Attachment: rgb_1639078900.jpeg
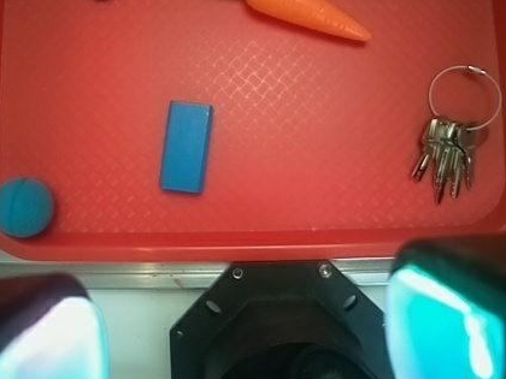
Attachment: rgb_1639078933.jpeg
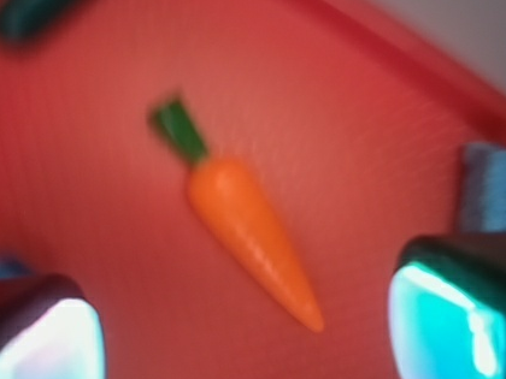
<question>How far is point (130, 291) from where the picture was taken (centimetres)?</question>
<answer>The depth is 18.5cm.</answer>
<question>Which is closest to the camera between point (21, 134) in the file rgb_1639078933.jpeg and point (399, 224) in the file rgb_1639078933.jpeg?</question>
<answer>It's point (21, 134) in the file rgb_1639078933.jpeg.</answer>
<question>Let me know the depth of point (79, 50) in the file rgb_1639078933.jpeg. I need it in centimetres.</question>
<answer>I'd estimate 17.7cm.</answer>
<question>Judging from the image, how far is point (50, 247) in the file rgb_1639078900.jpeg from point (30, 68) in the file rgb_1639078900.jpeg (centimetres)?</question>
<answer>Straight line: 13.1cm.</answer>
